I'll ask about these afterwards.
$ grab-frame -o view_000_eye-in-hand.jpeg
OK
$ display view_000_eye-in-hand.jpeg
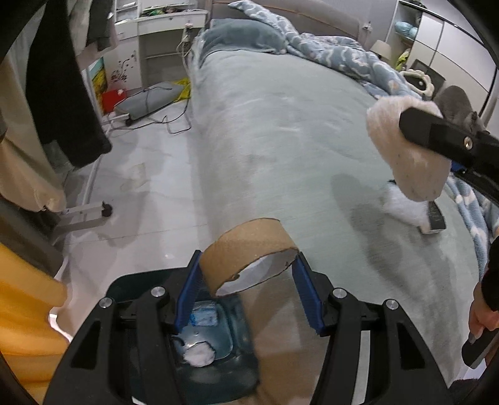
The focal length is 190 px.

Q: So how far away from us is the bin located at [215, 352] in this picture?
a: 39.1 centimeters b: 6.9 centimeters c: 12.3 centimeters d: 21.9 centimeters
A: a
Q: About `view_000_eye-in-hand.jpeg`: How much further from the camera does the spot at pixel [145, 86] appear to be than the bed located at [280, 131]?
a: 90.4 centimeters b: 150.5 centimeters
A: a
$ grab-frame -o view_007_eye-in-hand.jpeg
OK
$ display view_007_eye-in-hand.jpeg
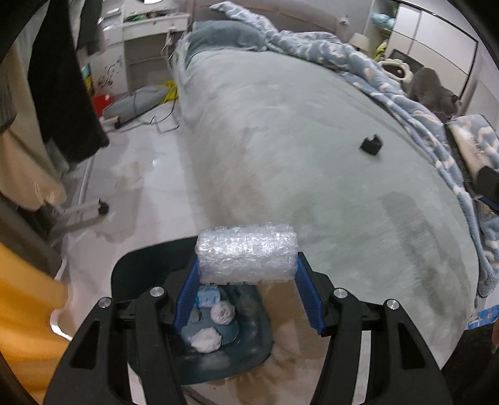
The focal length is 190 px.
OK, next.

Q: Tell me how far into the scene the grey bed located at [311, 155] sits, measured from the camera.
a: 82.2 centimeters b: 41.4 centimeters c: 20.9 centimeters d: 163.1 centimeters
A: c
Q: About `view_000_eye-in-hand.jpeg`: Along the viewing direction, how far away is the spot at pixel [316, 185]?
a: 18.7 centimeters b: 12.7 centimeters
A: a
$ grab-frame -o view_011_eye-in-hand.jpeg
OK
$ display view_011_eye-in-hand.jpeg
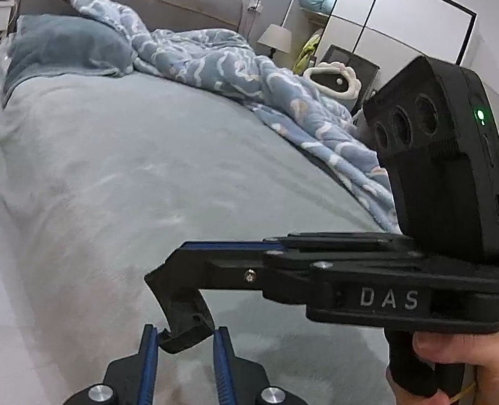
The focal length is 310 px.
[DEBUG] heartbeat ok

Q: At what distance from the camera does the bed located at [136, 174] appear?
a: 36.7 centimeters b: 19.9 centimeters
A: a
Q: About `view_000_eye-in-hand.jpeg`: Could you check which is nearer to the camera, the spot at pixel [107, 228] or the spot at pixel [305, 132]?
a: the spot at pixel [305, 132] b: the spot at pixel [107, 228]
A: a
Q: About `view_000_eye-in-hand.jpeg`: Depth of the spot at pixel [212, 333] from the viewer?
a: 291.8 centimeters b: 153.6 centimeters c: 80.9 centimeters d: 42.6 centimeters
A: d
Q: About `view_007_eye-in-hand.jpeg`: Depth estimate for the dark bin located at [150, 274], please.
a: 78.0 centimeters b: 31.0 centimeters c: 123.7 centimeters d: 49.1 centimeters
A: b
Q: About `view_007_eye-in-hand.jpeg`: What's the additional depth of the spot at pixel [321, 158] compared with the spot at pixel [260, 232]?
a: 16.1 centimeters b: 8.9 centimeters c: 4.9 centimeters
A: b
